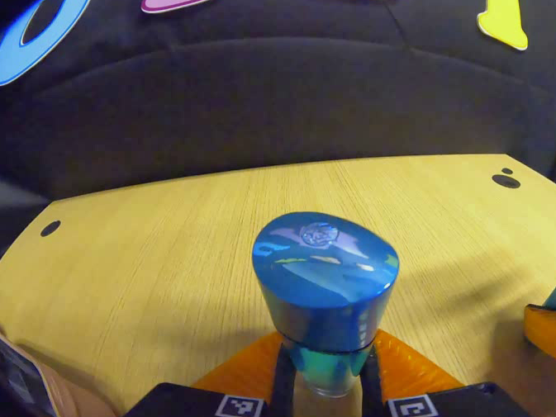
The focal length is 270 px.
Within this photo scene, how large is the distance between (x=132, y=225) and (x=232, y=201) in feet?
0.53

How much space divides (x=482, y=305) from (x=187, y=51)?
481 millimetres

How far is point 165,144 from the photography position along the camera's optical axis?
0.40m

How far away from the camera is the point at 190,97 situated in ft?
1.13

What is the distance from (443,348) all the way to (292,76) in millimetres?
400

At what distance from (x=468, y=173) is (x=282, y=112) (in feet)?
1.11

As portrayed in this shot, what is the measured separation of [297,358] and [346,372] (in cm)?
2.5

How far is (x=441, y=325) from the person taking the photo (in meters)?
0.16

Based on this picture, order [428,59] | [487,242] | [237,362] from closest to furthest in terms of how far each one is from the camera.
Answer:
[237,362] → [487,242] → [428,59]

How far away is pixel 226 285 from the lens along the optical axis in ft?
0.80

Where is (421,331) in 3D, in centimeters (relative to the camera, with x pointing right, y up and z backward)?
(10.7, -11.0, -16.3)

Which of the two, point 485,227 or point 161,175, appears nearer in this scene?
point 485,227

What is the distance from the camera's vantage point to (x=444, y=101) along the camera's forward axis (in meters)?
0.36

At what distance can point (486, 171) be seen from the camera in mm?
376

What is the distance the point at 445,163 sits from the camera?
413 millimetres

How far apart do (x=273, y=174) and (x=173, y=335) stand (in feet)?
1.03

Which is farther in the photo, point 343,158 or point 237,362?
point 343,158

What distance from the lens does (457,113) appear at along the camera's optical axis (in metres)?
0.38

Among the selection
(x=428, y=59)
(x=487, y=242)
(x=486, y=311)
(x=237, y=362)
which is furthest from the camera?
(x=428, y=59)

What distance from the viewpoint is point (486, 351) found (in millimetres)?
129

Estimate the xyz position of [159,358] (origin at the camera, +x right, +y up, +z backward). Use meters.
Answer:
(-0.109, -0.139, -0.175)

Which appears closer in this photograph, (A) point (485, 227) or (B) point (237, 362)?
(B) point (237, 362)

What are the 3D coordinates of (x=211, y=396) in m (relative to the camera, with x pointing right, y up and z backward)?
(-0.027, -0.071, -0.067)
